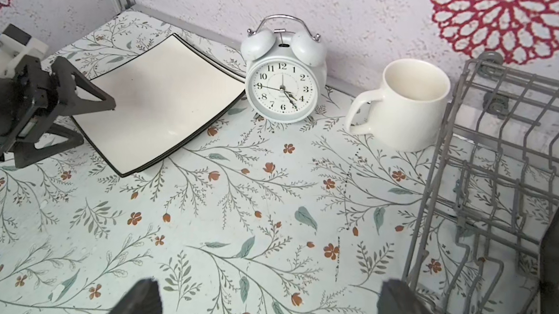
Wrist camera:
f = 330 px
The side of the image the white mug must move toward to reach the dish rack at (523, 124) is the right.
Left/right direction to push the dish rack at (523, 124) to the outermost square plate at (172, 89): left.
